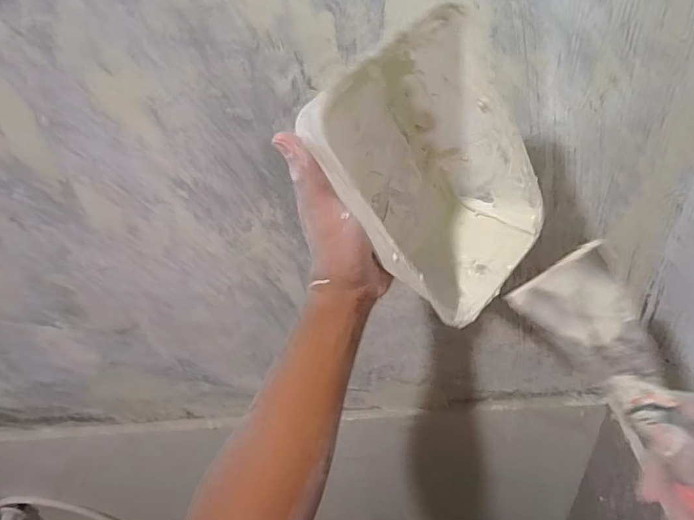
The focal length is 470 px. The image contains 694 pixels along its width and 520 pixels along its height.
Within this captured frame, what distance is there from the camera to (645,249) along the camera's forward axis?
493 mm

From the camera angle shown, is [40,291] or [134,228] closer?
[134,228]

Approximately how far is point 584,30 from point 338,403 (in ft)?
1.14

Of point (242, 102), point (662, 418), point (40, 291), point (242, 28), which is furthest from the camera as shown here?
point (40, 291)

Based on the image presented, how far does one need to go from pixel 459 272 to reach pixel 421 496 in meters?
1.36

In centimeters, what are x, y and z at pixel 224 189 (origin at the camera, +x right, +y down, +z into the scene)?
(-11.8, -6.8, 47.4)

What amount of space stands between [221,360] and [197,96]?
1.215 feet

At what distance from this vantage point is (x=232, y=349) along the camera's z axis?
0.64 m

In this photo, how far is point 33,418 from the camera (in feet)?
2.57

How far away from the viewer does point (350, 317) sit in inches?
13.69

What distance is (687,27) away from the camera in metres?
0.35

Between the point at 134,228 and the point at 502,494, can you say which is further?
the point at 502,494

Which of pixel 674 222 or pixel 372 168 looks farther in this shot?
pixel 674 222

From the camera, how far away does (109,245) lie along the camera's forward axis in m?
0.53

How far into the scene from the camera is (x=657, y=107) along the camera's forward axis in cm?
39.2

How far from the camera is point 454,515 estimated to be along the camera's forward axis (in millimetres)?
1415

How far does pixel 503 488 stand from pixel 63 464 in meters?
1.17

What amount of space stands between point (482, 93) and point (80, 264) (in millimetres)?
470

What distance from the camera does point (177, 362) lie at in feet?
2.17

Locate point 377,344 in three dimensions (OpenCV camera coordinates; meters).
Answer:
(0.041, 0.112, 0.612)

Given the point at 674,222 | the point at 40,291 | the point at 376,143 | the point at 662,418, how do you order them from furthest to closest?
the point at 40,291, the point at 674,222, the point at 376,143, the point at 662,418

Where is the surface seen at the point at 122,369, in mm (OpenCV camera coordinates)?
(-316, 157, 691)

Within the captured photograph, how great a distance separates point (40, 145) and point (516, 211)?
0.42 meters
